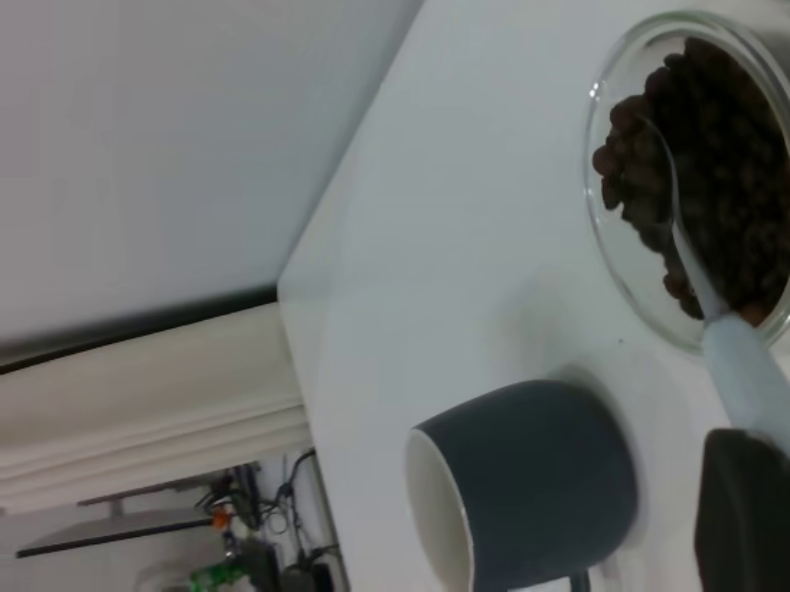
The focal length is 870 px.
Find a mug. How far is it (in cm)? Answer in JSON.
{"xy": [524, 483], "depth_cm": 37.7}
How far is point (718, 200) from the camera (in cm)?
21.4
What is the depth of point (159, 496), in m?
2.149
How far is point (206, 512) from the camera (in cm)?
208.1
